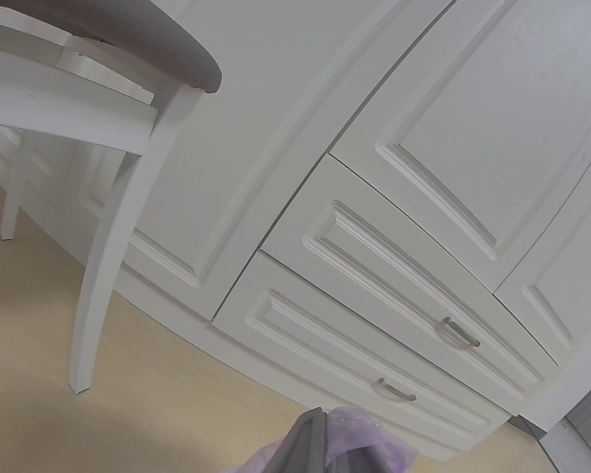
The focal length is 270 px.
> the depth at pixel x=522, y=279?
40.2 cm
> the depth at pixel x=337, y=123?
38.1 cm
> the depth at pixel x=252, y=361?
49.7 cm
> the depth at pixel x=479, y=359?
43.9 cm
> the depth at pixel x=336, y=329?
45.8 cm
